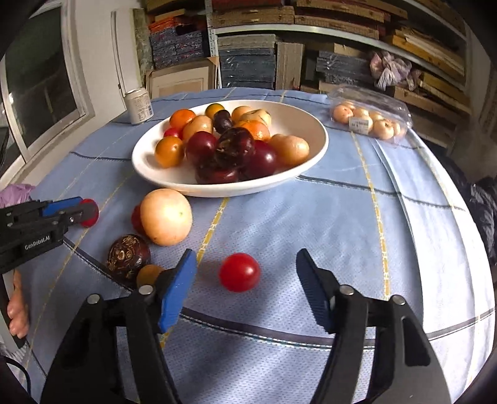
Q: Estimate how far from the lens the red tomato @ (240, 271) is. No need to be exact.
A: Maybe 11 centimeters.
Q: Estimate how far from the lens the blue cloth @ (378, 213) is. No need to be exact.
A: Maybe 16 centimeters.
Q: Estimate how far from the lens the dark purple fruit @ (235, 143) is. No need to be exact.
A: Maybe 15 centimeters.
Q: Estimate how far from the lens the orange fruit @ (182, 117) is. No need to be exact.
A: Maybe 26 centimeters.
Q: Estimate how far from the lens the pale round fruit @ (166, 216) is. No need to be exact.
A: Maybe 13 centimeters.
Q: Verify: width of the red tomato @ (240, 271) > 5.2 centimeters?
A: No
